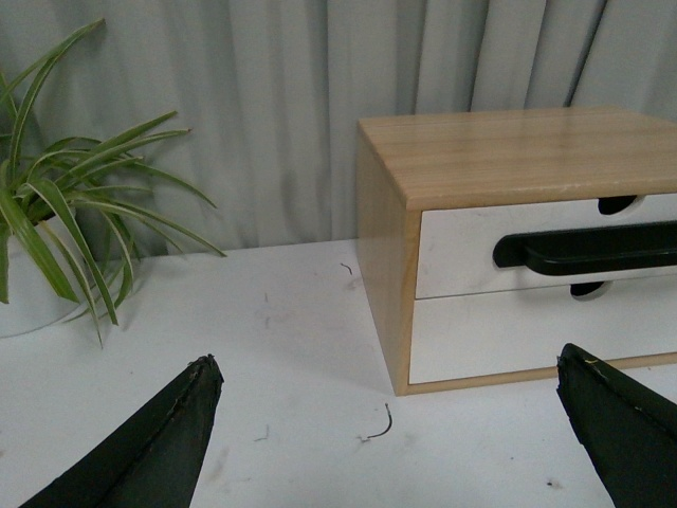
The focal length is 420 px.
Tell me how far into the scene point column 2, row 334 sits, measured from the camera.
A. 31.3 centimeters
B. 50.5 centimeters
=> B
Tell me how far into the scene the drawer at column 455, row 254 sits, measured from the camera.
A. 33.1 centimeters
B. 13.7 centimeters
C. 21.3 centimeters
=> A
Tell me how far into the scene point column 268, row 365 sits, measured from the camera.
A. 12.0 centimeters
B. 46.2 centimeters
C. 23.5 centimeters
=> B
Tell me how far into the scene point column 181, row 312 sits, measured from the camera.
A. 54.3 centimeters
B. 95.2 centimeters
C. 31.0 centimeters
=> A
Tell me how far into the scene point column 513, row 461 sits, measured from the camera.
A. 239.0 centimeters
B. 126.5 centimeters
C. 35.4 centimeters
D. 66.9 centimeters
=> C
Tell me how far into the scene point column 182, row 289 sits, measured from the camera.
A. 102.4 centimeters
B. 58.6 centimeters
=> B
